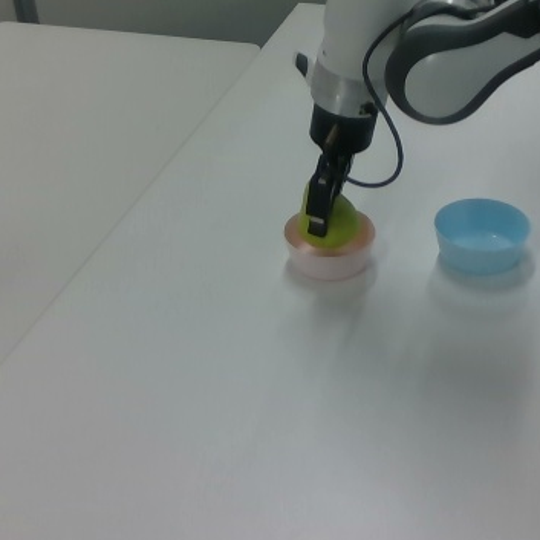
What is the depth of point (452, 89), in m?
0.876
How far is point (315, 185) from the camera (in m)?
1.056
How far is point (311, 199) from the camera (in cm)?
107.3
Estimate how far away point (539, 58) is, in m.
0.862
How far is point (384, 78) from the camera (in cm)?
99.9
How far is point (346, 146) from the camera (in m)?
1.051
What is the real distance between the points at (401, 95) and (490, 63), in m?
0.088
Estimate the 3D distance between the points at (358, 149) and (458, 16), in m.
0.210
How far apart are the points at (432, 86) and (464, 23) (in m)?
0.065
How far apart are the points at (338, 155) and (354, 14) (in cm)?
17.3
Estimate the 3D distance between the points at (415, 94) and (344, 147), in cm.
17.4
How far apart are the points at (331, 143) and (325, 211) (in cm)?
8.1
